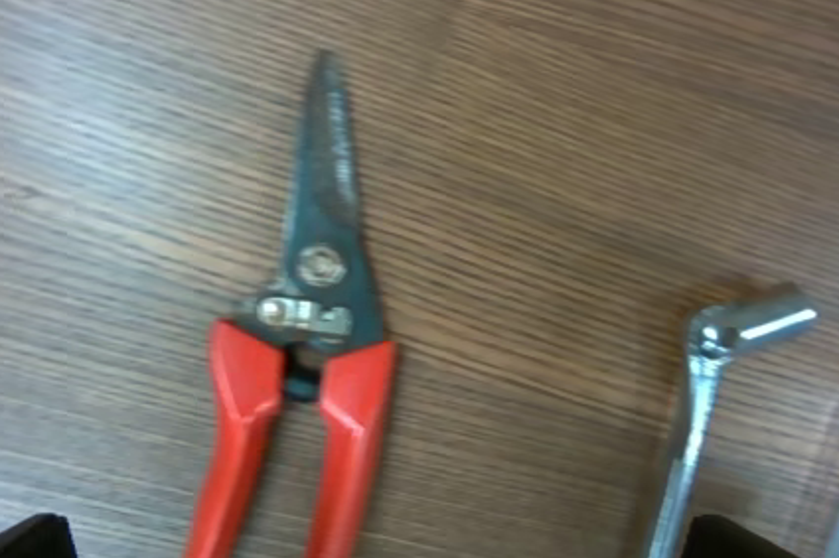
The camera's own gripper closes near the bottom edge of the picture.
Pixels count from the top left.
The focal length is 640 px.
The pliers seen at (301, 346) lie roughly 9.1 centimeters from the fingertips.
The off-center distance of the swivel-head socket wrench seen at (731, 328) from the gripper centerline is 10.0 centimeters right.
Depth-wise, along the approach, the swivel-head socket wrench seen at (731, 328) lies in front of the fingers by 9.3 centimeters.
